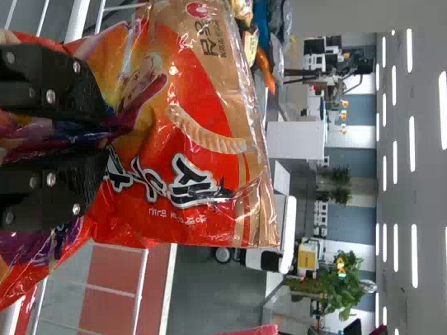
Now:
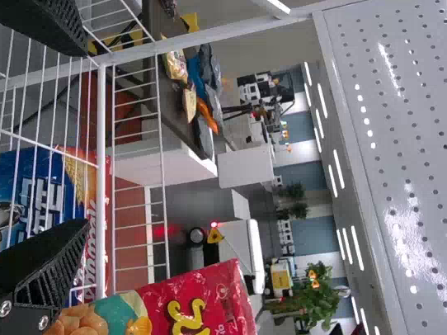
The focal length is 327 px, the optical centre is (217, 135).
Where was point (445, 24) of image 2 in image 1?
out of view
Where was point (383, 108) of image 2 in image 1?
out of view
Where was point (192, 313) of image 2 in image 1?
out of view
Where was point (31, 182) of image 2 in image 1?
out of view
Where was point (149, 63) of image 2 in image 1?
out of view
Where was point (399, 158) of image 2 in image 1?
out of view
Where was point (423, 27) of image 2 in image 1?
out of view
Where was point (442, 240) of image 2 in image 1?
out of view
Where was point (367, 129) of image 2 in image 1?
out of view
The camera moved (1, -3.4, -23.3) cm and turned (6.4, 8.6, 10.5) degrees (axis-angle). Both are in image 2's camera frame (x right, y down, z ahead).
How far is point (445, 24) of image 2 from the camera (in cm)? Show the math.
In image 1: out of view, so can't triangulate
Depth ≈ 40.7 cm
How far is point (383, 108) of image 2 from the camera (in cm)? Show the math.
In image 1: out of view, so can't triangulate
Depth ≈ 39.7 cm
